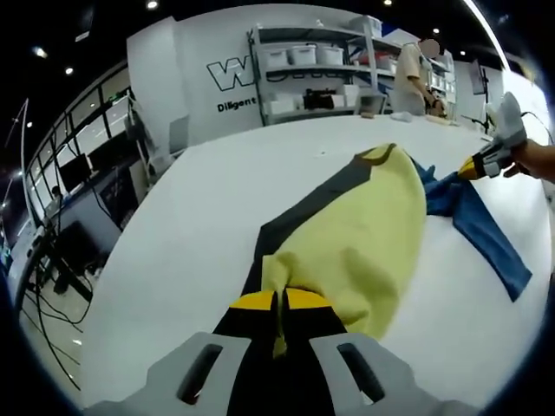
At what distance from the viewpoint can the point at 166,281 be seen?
0.500ft

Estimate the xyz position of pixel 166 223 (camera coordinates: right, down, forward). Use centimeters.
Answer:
(-16.9, 2.3, 23.0)

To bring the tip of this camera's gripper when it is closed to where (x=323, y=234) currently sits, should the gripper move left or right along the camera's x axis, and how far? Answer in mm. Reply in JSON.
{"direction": "right", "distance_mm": 31}

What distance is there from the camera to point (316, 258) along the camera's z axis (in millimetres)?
109

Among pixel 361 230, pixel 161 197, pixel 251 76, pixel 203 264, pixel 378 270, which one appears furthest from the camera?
pixel 251 76

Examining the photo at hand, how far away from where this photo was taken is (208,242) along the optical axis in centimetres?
19.0

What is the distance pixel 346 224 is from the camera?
5.10 inches

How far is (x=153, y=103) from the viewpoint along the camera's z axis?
1525 mm

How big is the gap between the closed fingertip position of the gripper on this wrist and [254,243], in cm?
6.3

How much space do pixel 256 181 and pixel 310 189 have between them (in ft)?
0.280

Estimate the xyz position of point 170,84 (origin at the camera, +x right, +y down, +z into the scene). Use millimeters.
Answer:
(-1298, -1435, 1490)

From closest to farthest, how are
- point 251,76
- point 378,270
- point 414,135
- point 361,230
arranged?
point 378,270 < point 361,230 < point 414,135 < point 251,76

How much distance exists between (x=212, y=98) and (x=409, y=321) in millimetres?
2289

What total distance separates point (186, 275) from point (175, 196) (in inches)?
7.17

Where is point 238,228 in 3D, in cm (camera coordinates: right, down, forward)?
(-4.7, 2.3, 20.0)

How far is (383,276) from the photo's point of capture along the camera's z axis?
99mm

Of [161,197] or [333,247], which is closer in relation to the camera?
[333,247]

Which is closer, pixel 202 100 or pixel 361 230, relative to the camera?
pixel 361 230

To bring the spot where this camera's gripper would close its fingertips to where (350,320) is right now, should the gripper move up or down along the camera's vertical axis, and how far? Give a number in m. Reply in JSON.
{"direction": "down", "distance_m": 0.018}

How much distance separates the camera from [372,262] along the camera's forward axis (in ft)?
0.341

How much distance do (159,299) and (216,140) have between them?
1.611 ft

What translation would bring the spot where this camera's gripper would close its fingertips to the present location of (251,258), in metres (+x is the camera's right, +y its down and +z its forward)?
(-0.026, -0.002, 0.042)

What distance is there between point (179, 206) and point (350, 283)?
10.26 inches

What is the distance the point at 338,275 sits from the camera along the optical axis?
104mm

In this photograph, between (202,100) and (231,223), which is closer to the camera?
(231,223)

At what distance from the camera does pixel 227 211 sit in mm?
227

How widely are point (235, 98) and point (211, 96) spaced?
288 millimetres
